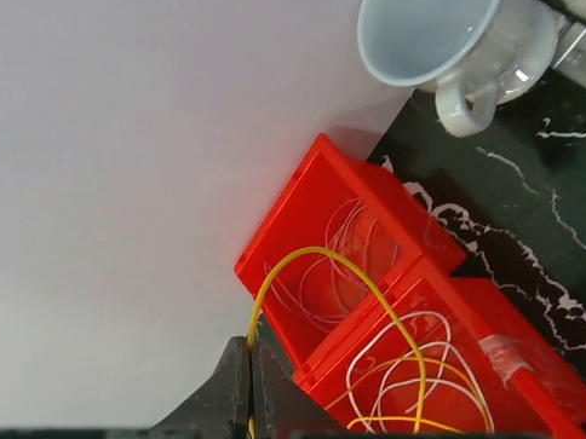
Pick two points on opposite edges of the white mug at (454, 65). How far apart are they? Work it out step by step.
True size ≈ 11.5 cm
Endpoints: (365, 65), (549, 65)
Apparent size = 549 - 365 = 184 px
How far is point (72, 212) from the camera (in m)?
0.303
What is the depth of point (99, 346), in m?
0.421
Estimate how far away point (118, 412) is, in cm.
52.6
